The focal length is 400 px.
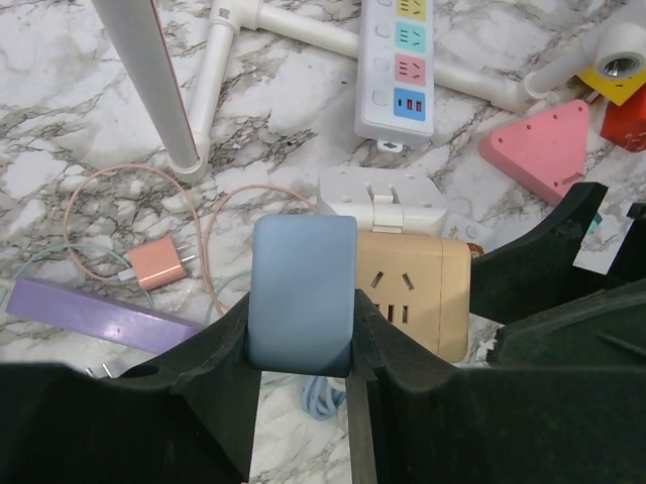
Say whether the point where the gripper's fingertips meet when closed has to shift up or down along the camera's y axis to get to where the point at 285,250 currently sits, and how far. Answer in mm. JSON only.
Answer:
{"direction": "up", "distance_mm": 18}

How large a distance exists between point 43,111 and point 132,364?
0.272m

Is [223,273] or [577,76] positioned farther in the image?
[577,76]

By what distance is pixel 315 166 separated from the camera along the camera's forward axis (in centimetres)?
44.7

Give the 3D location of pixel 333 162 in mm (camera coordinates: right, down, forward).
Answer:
(9, -96, 452)

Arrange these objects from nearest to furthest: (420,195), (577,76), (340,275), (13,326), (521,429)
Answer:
(521,429) → (340,275) → (420,195) → (13,326) → (577,76)

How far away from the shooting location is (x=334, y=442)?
1.365ft

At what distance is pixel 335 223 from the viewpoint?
0.344 feet

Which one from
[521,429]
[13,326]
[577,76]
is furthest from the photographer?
[577,76]

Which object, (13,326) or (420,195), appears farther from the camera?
(13,326)

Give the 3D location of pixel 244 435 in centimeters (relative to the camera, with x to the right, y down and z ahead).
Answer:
(-2.2, 5.0, 10.4)

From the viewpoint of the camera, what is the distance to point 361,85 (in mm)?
402

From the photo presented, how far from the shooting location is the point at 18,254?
37.8 cm

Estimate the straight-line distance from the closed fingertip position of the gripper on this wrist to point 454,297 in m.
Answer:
0.067

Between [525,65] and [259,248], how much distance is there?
21.93 inches

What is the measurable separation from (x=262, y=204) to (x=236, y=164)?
0.052 metres

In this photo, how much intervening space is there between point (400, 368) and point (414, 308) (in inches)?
3.94

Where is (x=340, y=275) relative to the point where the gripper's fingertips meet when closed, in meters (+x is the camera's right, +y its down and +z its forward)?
(0.010, -0.011, -0.047)

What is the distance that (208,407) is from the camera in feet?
0.230

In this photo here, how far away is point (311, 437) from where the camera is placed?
41.2cm

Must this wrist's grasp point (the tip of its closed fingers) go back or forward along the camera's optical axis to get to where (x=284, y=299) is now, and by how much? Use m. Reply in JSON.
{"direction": "back", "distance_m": 0.046}

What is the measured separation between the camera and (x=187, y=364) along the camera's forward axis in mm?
78

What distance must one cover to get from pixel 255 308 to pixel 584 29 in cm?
66.4

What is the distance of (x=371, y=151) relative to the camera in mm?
462

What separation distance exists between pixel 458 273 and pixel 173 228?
0.321m

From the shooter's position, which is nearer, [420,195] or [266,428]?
[420,195]

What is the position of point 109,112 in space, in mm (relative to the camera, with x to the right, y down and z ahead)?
(-226, -141, 410)
